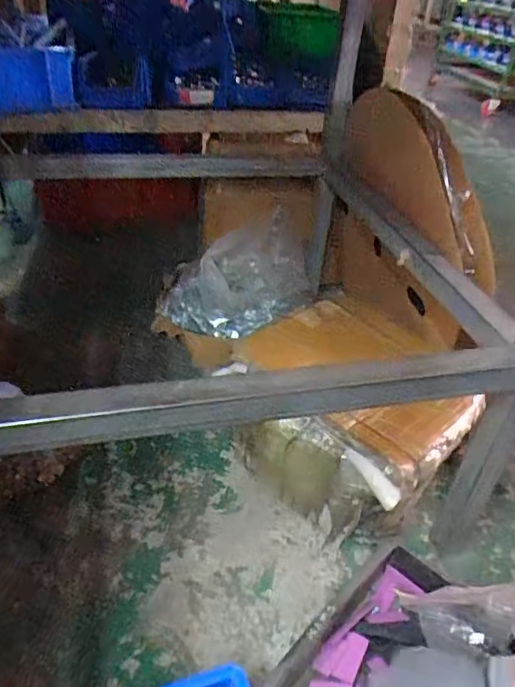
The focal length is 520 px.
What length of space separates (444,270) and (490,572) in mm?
362

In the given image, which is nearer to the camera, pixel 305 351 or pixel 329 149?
pixel 305 351

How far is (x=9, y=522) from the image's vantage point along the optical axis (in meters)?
0.62

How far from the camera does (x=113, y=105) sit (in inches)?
32.09

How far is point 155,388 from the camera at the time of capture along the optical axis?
39.8 cm

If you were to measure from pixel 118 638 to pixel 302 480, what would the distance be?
25.2 cm

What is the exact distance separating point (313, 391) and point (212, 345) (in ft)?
1.54

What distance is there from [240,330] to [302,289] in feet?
0.43

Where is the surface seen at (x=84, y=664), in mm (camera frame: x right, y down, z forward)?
(-172, 320, 519)

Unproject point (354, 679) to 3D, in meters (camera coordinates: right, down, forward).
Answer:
(0.094, 0.324, 0.501)

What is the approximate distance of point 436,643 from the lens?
0.54m

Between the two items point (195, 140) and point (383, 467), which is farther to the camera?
point (195, 140)

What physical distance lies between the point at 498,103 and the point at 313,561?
2.53 meters

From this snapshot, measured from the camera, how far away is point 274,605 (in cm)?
56.9

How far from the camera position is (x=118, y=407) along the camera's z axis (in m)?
0.38

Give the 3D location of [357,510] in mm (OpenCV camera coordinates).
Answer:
(115, 191, 595)

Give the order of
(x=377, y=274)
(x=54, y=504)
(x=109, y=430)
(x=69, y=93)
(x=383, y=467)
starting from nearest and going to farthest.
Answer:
(x=109, y=430) → (x=383, y=467) → (x=54, y=504) → (x=69, y=93) → (x=377, y=274)

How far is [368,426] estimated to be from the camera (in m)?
0.55

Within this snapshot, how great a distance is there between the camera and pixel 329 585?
23.31 inches

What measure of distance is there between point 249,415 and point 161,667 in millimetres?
300

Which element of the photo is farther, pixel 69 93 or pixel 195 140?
pixel 195 140

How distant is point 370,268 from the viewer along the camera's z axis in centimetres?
97.8

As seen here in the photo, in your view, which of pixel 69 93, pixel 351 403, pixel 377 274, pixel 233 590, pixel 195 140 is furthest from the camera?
pixel 377 274
